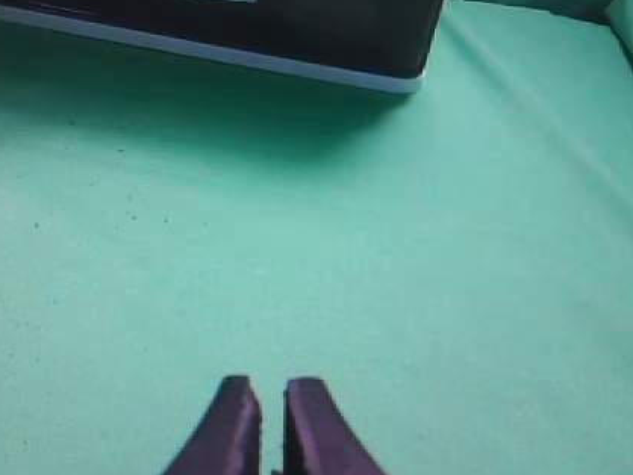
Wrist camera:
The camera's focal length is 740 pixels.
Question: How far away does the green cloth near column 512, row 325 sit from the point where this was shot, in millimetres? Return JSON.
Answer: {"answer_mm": 340}

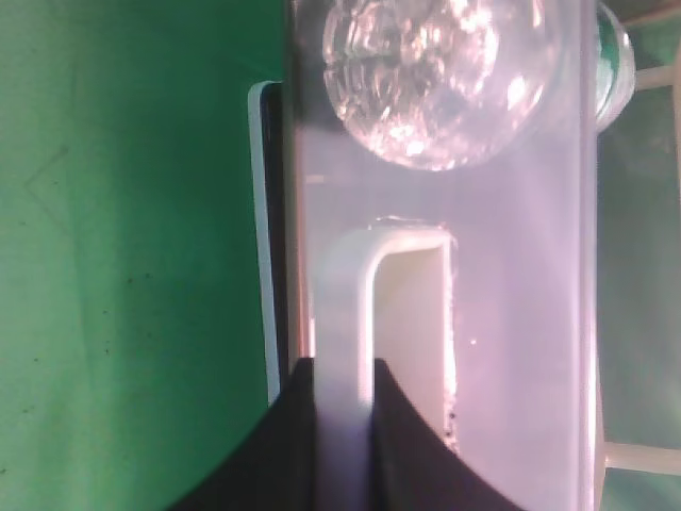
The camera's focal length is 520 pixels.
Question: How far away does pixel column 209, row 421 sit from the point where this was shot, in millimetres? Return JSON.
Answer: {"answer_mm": 329}

